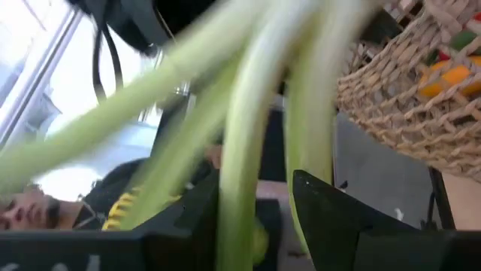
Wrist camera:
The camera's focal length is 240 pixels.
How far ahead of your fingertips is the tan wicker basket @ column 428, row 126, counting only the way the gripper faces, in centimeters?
14.8cm along the approach axis.
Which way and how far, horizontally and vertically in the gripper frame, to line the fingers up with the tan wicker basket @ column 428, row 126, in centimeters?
It's 19.2cm right and 2.4cm down.
